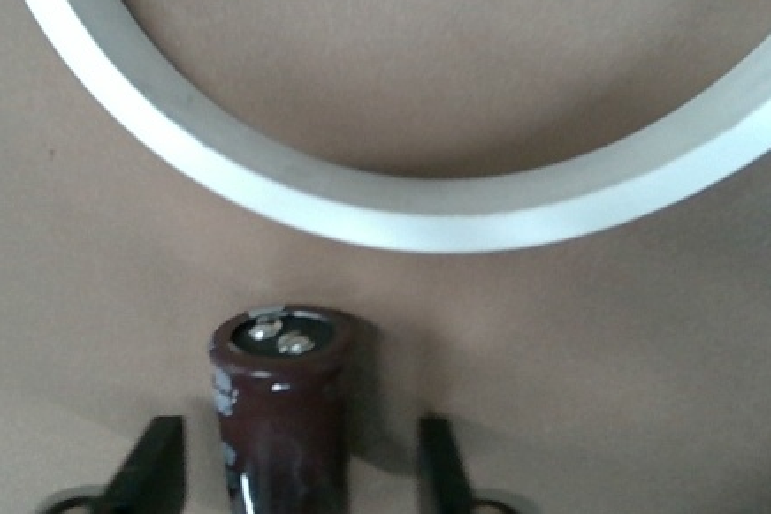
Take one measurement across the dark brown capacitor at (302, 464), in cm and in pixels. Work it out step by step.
Real span ~ 2.5 cm
Edges: (223, 464), (347, 464)
Span in the image = 347 - 223 = 124 px
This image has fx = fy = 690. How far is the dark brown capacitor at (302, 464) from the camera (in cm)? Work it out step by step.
Depth = focal length * real span / span in the image = 690 * 2.5 / 124 = 13.9 cm
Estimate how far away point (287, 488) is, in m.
0.14
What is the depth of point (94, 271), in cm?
15.8
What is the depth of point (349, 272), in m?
0.15
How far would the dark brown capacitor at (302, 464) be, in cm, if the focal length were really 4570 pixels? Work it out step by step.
Depth = focal length * real span / span in the image = 4570 * 2.5 / 124 = 92.1 cm
